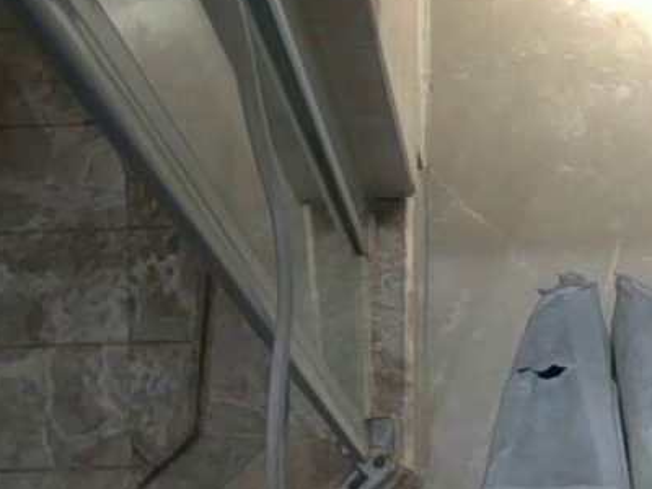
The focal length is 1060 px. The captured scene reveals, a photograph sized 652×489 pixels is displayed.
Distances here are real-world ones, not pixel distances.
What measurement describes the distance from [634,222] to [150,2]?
0.444m

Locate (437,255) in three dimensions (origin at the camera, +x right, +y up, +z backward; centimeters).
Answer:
(7.5, -0.8, -69.1)

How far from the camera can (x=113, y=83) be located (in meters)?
0.258

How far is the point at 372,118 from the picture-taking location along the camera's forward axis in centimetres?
58.5

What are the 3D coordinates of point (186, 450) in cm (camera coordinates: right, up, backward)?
(-8.1, -12.6, -64.5)

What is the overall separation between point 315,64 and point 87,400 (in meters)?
0.273

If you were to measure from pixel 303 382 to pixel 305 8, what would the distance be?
0.171 meters

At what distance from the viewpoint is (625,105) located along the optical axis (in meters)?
0.711

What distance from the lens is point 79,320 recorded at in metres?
0.693

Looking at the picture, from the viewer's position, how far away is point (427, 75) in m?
0.740

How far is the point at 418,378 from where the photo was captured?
2.076ft

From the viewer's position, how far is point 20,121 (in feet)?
2.508

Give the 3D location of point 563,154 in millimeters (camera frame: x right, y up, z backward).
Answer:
(162, 61, -705)

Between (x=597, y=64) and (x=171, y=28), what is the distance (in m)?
0.469

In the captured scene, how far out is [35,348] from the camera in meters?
0.688

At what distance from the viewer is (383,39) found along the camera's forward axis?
540 mm
